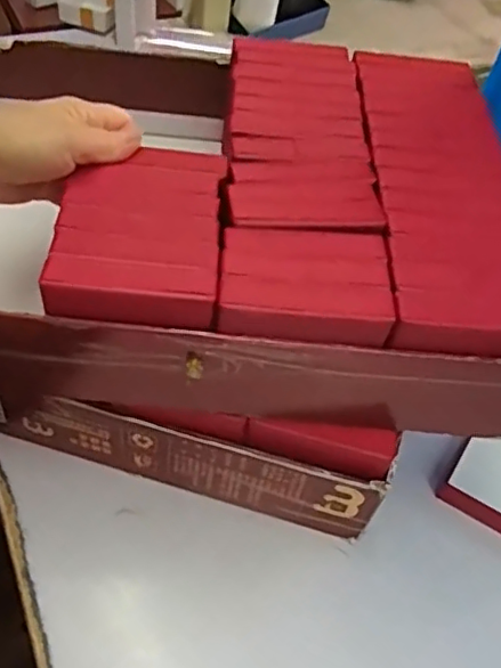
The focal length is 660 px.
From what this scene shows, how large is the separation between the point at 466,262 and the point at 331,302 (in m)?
0.085

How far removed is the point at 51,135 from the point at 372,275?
0.629 feet

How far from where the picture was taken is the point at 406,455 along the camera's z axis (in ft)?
1.663

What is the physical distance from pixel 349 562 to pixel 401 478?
7.6 cm

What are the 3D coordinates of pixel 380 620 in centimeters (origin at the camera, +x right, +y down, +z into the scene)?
(8.8, 19.6, 44.8)

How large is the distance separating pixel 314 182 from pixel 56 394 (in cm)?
20.5

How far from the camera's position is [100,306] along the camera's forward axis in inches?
13.33

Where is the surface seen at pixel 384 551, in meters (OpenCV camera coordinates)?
(0.094, 0.155, 0.471)

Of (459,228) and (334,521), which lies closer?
(459,228)

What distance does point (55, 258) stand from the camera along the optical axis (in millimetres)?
343

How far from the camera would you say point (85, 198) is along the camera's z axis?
380 mm

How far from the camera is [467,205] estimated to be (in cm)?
41.5

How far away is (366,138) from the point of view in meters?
0.453

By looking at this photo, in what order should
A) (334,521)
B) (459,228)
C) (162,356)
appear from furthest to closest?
1. (334,521)
2. (459,228)
3. (162,356)

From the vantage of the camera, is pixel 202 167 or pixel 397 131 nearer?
pixel 202 167

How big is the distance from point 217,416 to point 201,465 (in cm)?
5.3

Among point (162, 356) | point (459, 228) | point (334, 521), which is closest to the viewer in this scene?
point (162, 356)

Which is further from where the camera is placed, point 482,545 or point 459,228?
point 482,545

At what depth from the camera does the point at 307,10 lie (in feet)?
3.192

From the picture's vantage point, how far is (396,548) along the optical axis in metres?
0.472

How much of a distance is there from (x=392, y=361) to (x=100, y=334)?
0.515 ft

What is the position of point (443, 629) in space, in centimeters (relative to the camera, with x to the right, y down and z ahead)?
(12.8, 19.8, 44.2)

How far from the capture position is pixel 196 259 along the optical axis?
1.161 feet
